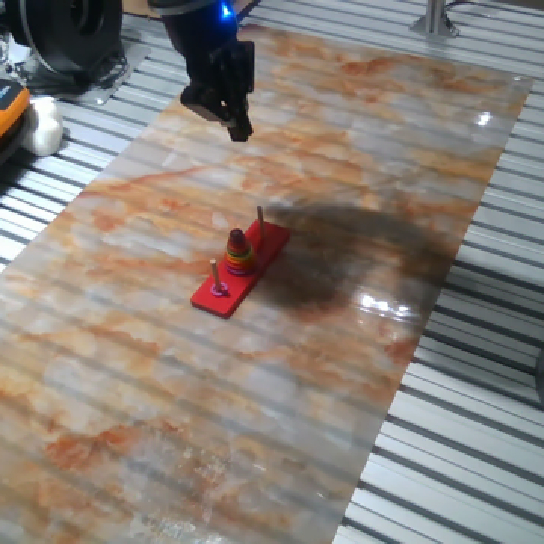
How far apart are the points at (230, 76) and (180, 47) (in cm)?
7.0
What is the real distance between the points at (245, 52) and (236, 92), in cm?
4.8
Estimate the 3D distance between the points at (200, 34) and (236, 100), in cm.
11.4
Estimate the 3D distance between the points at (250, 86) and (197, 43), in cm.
10.9
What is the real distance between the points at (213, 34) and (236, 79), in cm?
7.9
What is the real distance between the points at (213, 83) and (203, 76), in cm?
2.0
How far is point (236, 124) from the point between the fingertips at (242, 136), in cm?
3.0
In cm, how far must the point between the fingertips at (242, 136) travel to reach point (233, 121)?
3.6
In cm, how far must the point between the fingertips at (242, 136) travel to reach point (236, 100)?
4.6
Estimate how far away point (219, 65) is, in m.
0.758
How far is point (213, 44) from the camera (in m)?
0.729
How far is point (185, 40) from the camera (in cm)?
72.6
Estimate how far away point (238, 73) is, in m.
0.790
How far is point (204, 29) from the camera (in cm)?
71.7
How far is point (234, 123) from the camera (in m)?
0.816
